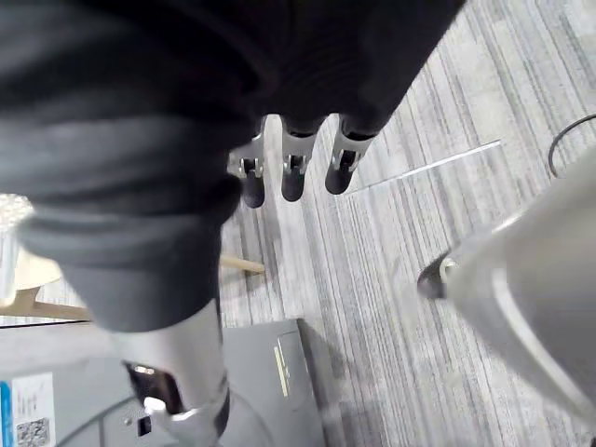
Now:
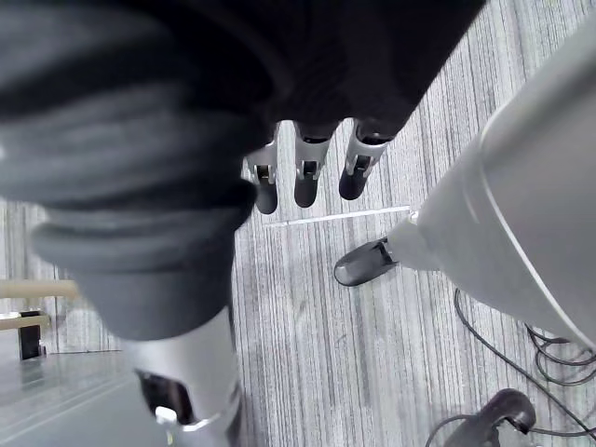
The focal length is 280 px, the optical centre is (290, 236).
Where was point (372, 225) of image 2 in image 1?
[461, 169]
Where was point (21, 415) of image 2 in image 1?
hidden
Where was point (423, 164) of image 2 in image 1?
[505, 98]
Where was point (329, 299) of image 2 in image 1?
[425, 250]
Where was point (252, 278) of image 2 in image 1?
[341, 246]
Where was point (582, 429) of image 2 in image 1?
out of view
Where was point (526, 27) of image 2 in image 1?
out of view
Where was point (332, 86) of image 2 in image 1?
on the gripper
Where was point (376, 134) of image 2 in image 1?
on the gripper
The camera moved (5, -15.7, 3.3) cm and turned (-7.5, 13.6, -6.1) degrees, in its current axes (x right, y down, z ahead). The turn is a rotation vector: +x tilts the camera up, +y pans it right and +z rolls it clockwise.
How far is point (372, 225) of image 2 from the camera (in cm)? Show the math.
In image 1: (461, 169)
Lens distortion: small
Without the rotation = (461, 169) rotated by (7.5, -13.6, 6.1) degrees = (391, 153)
Disparity in y = 153 - 225 = -72 px
Pixels from centre = 153 - 236 = -83 px
Depth = (focal length * move down - pixels from centre * move ahead) / disparity = (280 * (-15.7) - (-83) * 3.3) / (-72) = (-4396 - (-273.9)) / (-72) = -4122.1 / (-72) = 57.3 cm
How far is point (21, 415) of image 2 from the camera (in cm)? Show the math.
In image 1: hidden, so can't triangulate
Estimated depth: about 41.6 cm
